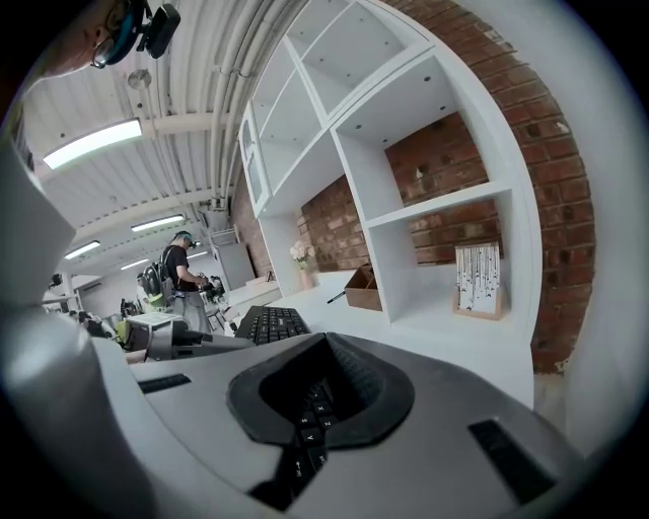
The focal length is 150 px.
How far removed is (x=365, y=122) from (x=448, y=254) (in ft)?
1.57

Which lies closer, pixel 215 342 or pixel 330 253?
pixel 215 342

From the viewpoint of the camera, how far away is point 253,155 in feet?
2.31

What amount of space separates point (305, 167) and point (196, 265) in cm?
481.8

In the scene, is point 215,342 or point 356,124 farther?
point 356,124

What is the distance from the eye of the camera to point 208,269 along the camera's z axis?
12.420 ft

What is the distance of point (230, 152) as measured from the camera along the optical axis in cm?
168.2

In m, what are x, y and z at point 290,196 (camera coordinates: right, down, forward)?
(-0.168, -0.301, 0.697)

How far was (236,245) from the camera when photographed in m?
2.73

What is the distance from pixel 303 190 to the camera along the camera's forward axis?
671 millimetres

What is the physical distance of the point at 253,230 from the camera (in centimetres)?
228.3

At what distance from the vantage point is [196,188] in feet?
8.48

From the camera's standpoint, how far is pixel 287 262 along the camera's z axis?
950mm

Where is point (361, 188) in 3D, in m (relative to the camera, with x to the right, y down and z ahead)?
(0.081, -0.158, 0.320)

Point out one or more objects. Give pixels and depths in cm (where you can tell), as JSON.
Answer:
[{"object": "keyboard", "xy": [272, 323], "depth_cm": 33.1}, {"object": "person", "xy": [185, 278]}]

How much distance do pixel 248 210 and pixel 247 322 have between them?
91.90 inches

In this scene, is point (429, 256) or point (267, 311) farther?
point (429, 256)

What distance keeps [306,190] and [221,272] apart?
2.76m
